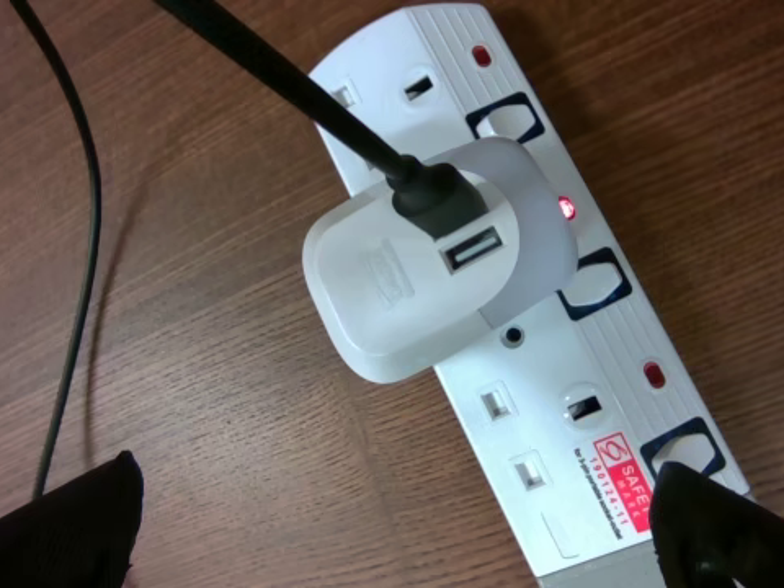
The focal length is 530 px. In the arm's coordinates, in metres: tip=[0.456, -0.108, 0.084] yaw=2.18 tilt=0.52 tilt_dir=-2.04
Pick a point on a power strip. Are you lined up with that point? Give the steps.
Power strip: pixel (574, 397)
Where the gripper would land: (456, 412)
Error right in the picture ≈ 0.034 m
Error up in the picture ≈ 0.007 m
Picture right, in the arm's axes = (cos(yaw), sin(yaw)) = (cos(2.18), sin(2.18)) = (-0.572, 0.820)
Picture up, in the arm's axes = (-sin(yaw), cos(yaw)) = (-0.820, -0.572)
Move = error right × picture right + error up × picture up = 0.034 × (-0.572, 0.820) + 0.007 × (-0.820, -0.572) = (-0.025, 0.024) m
Goal = tip + move = (0.456, -0.108) + (-0.025, 0.024) = (0.431, -0.084) m
Length of the move = √((-0.025)² + 0.024²) = 0.035 m
Lined up (within 0.02 m)? 0.035 ≥ 0.02, so no
